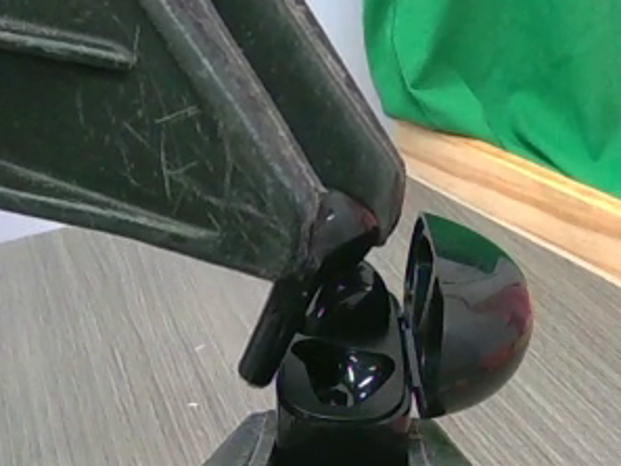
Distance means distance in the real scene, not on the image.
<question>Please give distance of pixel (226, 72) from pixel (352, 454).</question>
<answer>~55 mm</answer>
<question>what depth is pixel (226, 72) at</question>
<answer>~111 mm</answer>
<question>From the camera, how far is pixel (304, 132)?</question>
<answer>~127 mm</answer>
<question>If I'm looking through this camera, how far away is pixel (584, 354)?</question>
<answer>~471 mm</answer>
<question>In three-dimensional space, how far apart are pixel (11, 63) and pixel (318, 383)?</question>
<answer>~65 mm</answer>
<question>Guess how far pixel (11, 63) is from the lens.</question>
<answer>~126 mm</answer>
